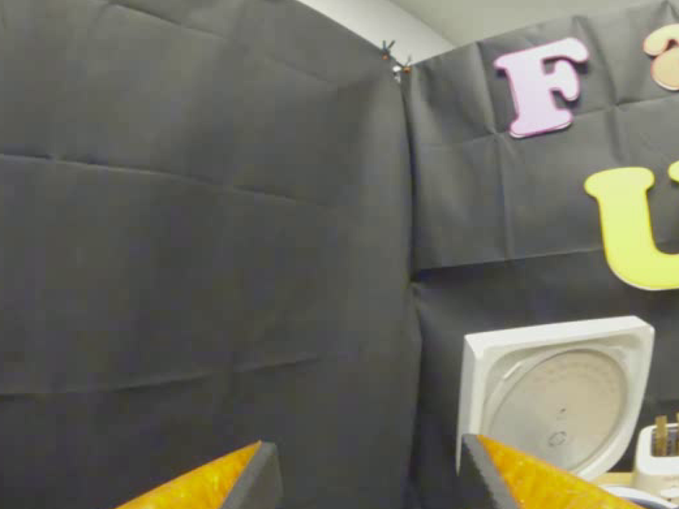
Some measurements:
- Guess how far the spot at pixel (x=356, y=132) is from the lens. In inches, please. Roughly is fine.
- 46 inches.
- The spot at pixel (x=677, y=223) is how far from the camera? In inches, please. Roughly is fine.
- 27 inches.
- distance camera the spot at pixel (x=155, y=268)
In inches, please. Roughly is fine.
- 27 inches.
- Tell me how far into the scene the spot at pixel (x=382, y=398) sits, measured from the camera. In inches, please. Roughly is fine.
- 41 inches.
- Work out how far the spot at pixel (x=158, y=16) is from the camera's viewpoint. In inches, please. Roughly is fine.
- 28 inches.
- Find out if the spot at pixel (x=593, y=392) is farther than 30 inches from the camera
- No.
